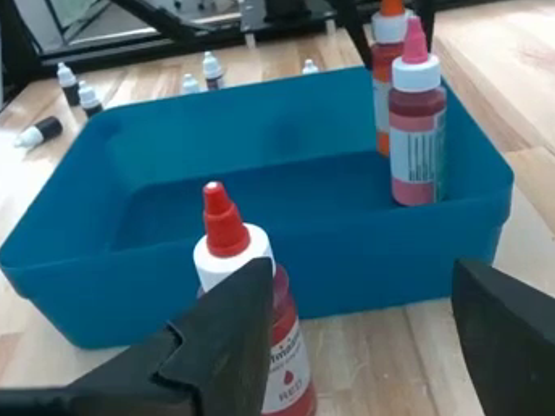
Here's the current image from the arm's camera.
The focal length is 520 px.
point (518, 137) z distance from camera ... 15.5 inches
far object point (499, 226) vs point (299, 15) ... point (299, 15)
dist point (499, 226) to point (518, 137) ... 7.0 inches
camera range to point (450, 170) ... 12.9 inches
